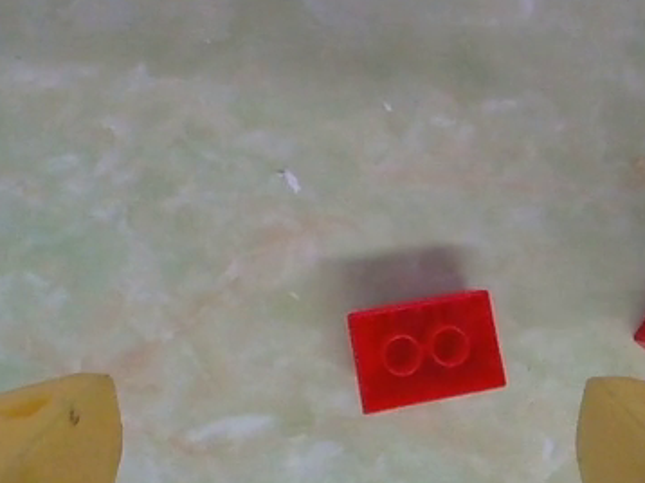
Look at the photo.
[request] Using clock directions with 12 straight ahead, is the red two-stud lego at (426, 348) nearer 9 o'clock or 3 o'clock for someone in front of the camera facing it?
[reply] 9 o'clock
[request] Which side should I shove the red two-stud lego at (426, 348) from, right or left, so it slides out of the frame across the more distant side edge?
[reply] Right
